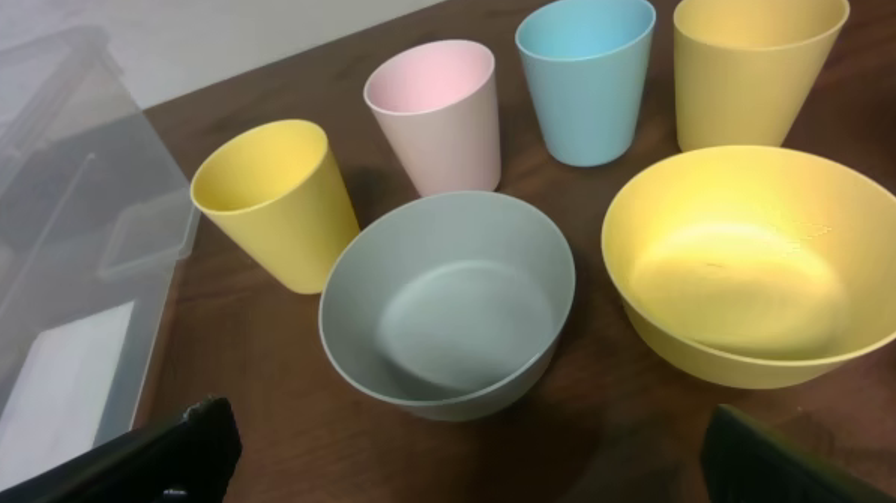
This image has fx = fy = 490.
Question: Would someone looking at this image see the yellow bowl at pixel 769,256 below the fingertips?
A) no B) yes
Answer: A

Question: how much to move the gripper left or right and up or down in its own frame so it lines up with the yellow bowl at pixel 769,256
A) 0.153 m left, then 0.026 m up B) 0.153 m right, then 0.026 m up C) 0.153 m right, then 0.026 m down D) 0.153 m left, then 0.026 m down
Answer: C

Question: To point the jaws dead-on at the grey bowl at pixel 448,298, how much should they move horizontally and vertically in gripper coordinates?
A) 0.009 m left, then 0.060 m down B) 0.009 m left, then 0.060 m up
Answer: A

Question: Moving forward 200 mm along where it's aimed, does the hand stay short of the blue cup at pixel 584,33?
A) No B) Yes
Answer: B

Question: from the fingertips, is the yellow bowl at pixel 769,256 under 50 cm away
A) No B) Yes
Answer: B

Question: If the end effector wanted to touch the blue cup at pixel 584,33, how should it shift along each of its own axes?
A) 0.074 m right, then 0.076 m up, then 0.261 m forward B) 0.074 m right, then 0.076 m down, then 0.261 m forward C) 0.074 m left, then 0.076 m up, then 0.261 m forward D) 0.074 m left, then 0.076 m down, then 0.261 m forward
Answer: A

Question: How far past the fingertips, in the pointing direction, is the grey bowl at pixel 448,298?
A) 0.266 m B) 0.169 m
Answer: B

